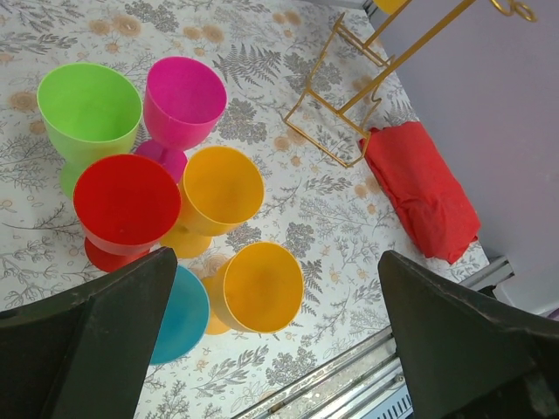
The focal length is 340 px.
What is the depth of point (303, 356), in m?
0.483
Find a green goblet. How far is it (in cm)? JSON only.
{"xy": [90, 105], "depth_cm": 34.9}
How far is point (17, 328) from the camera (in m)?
0.063
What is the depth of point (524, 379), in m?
0.062
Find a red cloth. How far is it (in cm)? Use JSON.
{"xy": [435, 211], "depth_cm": 67.6}
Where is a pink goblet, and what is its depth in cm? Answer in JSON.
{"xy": [185, 102], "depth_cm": 40.9}
